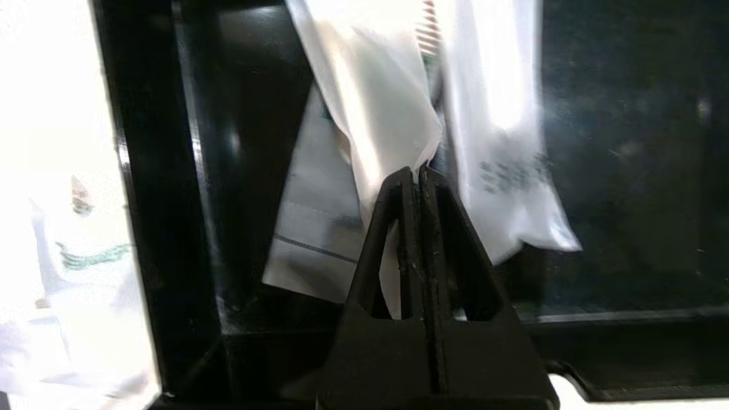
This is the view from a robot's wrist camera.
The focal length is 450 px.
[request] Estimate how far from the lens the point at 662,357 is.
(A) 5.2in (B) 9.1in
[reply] A
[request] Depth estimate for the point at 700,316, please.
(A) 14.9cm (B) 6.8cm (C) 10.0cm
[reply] A
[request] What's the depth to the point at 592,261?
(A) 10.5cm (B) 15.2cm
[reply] B
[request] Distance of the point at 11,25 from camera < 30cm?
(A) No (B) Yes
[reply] B
